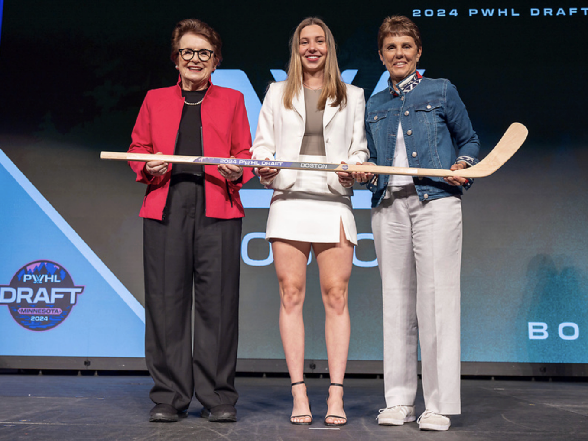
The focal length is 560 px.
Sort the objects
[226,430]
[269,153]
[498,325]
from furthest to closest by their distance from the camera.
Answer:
[498,325] > [269,153] > [226,430]

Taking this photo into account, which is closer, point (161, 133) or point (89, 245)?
point (161, 133)

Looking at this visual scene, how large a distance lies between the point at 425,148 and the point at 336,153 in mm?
377

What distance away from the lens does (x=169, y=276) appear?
2417 millimetres

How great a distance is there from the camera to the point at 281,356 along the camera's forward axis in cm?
414

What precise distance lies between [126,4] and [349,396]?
134 inches

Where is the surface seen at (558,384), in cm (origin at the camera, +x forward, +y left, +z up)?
(377, -179, -111)

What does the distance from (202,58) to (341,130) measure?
2.30 feet

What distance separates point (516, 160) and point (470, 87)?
643 mm

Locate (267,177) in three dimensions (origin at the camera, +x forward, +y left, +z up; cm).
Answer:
(237, 11, 18)

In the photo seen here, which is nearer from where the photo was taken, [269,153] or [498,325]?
[269,153]

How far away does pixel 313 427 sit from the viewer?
2.17 metres

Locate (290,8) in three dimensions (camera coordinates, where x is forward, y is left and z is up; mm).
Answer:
(4352, 30, 1647)

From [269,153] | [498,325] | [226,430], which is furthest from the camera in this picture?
[498,325]

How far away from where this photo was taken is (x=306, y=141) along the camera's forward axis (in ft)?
8.04

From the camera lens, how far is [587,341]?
3.99m

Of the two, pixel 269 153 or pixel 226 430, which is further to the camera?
pixel 269 153

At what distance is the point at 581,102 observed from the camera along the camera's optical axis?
4145mm

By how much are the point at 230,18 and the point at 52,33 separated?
4.64 ft

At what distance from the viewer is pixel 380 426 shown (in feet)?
7.28

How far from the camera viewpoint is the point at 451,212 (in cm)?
230

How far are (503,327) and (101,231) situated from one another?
3.08m

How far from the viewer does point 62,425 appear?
2168 millimetres
